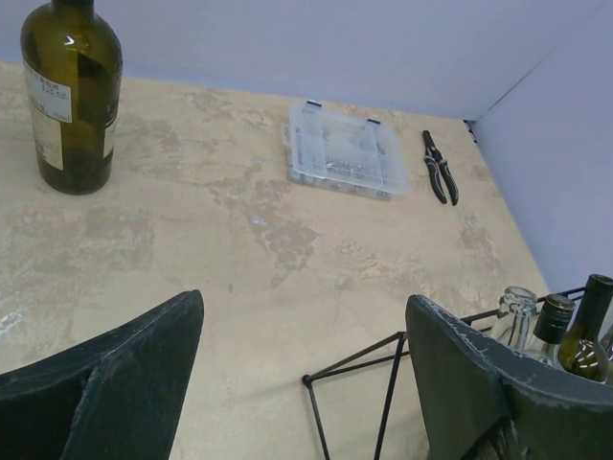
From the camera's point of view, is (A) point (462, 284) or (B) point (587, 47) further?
(B) point (587, 47)

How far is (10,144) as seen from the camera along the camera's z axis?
48.4 centimetres

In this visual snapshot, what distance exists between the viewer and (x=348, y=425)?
1.629 feet

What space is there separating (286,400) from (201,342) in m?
0.119

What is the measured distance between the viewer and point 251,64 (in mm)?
655

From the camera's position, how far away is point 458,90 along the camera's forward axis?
0.856 metres

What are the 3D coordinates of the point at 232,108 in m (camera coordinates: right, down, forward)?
(-0.116, -0.190, 0.655)

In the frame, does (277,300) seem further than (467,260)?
No

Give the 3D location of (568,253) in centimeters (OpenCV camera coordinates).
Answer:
(53.0, 4.8, 80.8)

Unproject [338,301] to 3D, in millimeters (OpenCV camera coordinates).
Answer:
(45, 99, 572)

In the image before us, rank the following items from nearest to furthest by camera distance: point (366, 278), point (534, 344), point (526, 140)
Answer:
point (534, 344), point (366, 278), point (526, 140)

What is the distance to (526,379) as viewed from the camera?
71 mm

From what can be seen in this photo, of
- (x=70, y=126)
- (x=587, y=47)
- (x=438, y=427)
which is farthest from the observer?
(x=587, y=47)

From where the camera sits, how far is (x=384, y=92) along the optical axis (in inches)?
31.40

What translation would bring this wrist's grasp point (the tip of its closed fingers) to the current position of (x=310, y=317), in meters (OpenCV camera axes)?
(0.007, 0.090, 0.394)

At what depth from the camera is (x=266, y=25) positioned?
60.1 centimetres

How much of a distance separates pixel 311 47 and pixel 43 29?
0.416 m

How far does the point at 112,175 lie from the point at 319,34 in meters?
0.370

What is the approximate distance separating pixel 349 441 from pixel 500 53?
2.435 feet

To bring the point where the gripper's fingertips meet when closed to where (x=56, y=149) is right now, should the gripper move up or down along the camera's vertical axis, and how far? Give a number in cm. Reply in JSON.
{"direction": "up", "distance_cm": 10.4}

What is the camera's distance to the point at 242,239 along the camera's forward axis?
0.555 m

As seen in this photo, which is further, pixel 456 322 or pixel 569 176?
pixel 569 176

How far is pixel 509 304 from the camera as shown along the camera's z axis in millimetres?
379

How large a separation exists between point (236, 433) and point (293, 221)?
286mm

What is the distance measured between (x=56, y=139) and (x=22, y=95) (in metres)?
0.178

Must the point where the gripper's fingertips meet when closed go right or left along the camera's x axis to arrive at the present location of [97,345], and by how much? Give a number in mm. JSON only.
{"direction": "left", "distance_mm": 46}

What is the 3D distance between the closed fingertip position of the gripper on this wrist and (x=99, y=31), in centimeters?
32.0
